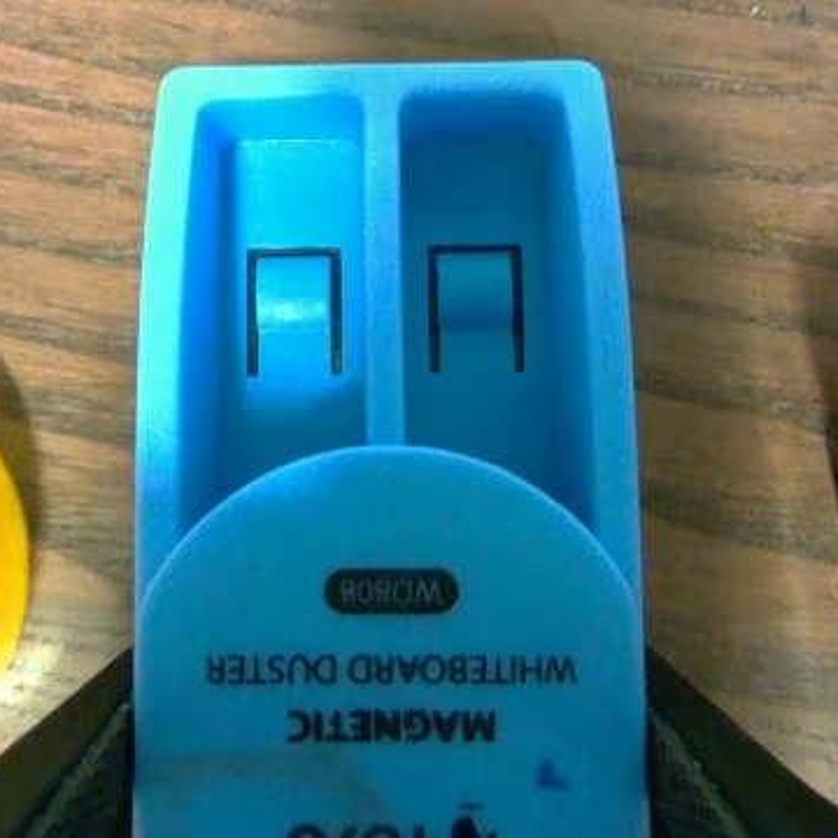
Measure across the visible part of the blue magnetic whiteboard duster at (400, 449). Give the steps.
True size ≈ 5.4 cm
Endpoints: (136, 449), (638, 449)
Size in pixels = 638 − 136 = 502 px
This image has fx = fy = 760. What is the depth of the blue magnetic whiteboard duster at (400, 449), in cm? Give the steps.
Depth = focal length × true size / size in pixels = 760 × 5.4 / 502 = 8.2 cm
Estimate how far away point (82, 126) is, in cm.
10.6
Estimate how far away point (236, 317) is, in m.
0.093
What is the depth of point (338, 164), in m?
0.093
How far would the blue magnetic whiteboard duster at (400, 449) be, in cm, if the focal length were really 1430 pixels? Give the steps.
Depth = focal length × true size / size in pixels = 1430 × 5.4 / 502 = 15.4 cm
